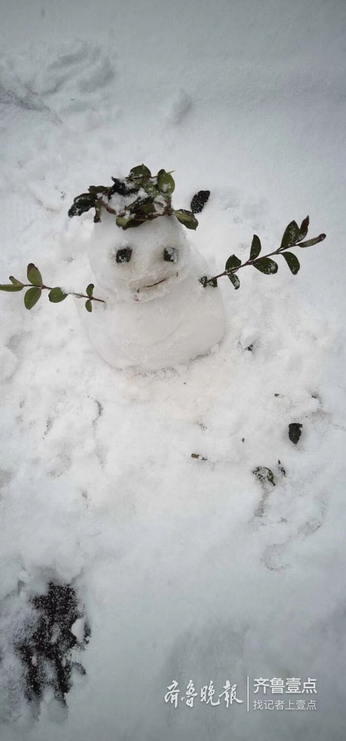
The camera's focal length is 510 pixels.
Q1. How much farther away does the leafy branch arm at <266, 261> sit than the leafy twig crown at <133, 200>?
[1] 0.11 meters [2] 0.07 meters
A1. [1]

Q2. What's the z-distance of the snowman head at <136, 246> from the camera?
[1] 1.81 meters [2] 0.63 meters [3] 1.07 meters
A2. [2]

Q3. How far is it from the leafy twig crown at <133, 200> over to the snowman at <146, 276>?
[1] 0.05 meters [2] 0.10 meters [3] 0.18 meters
A3. [2]

Q4. Which has the lower depth value, the surface at <2, 310> or the snowman at <146, 276>?
[1] the surface at <2, 310> [2] the snowman at <146, 276>
A4. [2]

Q5. Find the distance between the surface at <323, 524> and the camera.
[1] 1.28 meters [2] 0.80 meters [3] 2.05 meters
A5. [2]

